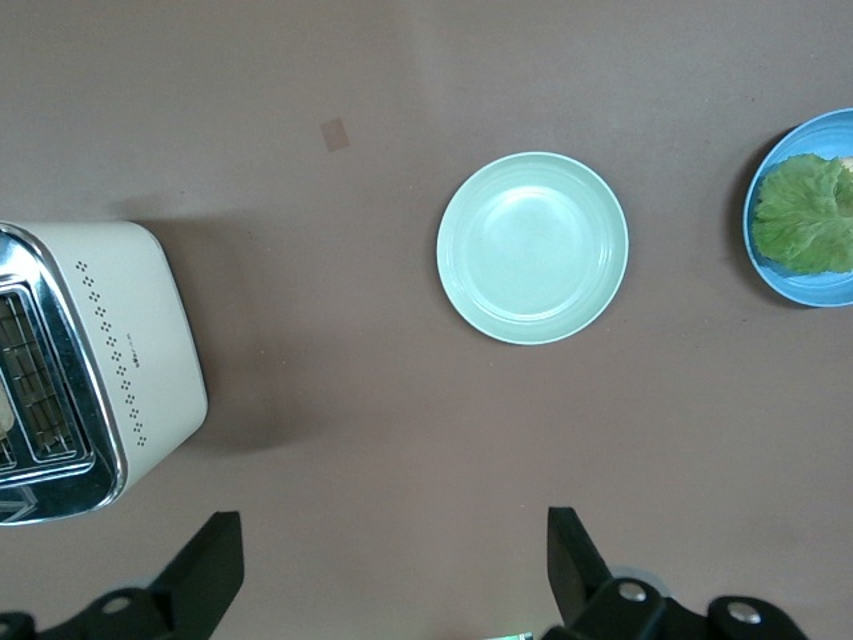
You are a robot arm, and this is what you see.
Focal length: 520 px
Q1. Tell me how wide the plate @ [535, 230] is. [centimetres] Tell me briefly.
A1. Measured across, the plate @ [535, 230] comes to 19.8 cm.

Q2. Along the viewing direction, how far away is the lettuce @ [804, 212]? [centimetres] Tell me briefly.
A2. From the lens, the lettuce @ [804, 212] is about 50.8 cm away.

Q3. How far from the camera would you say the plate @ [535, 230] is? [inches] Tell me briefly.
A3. The depth of the plate @ [535, 230] is 21.5 in.

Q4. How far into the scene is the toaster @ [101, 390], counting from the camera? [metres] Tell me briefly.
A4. The range from the camera to the toaster @ [101, 390] is 0.415 m.

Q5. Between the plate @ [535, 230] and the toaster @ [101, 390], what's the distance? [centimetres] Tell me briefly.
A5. From the plate @ [535, 230] to the toaster @ [101, 390] it is 42.8 cm.

